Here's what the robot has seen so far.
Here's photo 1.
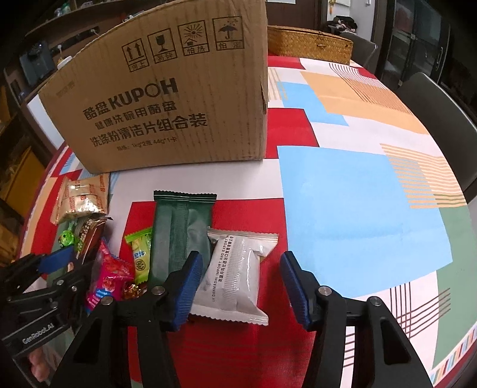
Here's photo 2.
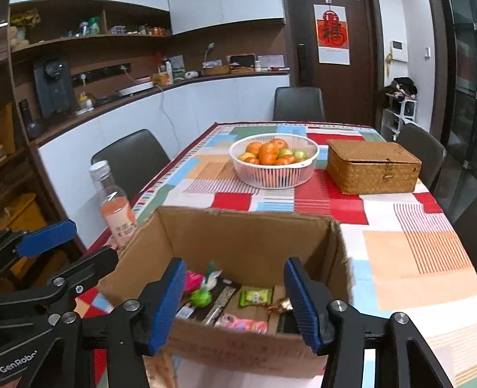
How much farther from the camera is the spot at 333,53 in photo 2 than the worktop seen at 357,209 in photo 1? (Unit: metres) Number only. 1.695
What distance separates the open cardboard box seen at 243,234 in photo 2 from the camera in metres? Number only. 0.279
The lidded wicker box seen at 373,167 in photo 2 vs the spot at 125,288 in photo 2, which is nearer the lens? spot at 125,288 in photo 2
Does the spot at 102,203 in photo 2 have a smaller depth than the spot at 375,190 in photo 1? nope
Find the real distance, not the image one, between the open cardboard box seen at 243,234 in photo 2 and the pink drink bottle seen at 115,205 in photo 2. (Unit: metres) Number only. 0.260
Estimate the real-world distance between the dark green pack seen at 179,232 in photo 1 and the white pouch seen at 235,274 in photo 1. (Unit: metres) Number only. 0.055
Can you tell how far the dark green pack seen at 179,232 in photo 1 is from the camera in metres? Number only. 0.130
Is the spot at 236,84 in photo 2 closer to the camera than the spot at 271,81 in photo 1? nope
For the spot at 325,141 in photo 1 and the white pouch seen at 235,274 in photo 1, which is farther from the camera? spot at 325,141 in photo 1
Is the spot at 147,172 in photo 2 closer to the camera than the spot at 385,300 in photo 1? nope
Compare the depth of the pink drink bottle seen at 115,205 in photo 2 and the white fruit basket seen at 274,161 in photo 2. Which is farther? white fruit basket
